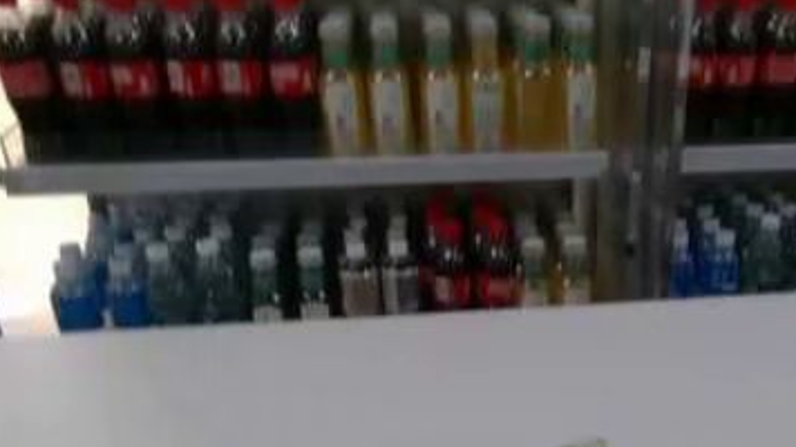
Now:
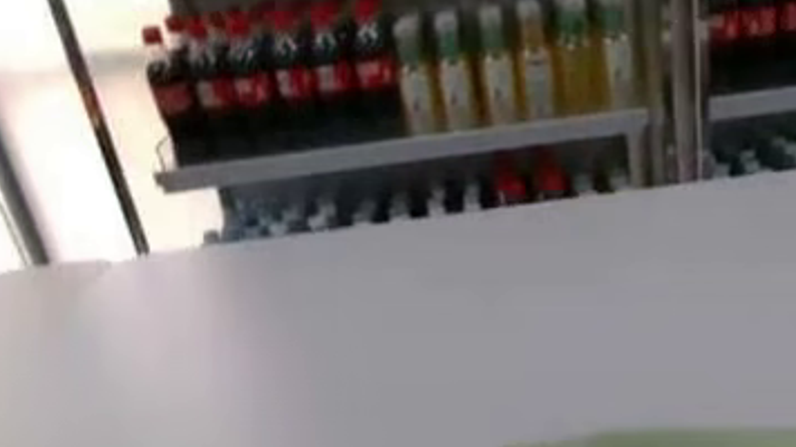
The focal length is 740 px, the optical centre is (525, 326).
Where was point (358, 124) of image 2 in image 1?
[267, 135]
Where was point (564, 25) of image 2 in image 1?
[522, 48]
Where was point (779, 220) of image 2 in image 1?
out of view
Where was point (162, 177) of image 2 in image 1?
[5, 175]
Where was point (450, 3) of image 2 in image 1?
[389, 5]
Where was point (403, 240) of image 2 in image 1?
[328, 361]
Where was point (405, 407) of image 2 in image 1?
out of view
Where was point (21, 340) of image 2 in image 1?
out of view
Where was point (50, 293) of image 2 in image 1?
out of view
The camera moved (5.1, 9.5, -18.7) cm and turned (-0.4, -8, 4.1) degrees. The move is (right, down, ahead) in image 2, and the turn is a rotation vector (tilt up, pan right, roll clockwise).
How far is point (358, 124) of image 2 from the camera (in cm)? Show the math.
In image 1: (267, 135)
Lens distortion: small
Corrected for the turn = (267, 135) rotated by (0.4, 8, -4.1) degrees = (365, 152)
Disparity in y = 152 - 124 = 28 px
Pixels from centre = 152 - 326 = -174 px
Depth = (focal length * move down - pixels from centre * move ahead) / disparity = (740 * 9.5 - (-174) * (-18.7)) / 28 = (7030 - 3253.8) / 28 = 3776.2 / 28 = 134.9 cm
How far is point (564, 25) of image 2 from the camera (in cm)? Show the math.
In image 1: (522, 48)
Lens distortion: small
Corrected for the turn = (522, 48) rotated by (0.4, 8, -4.1) degrees = (606, 37)
Disparity in x = 606 - 564 = 42 px
Pixels from centre = 606 - 525 = 81 px
Depth = (focal length * move right - pixels from centre * move ahead) / disparity = (740 * 5.1 - 81 * (-18.7)) / 42 = (3774 - (-1514.7)) / 42 = 5288.7 / 42 = 125.9 cm
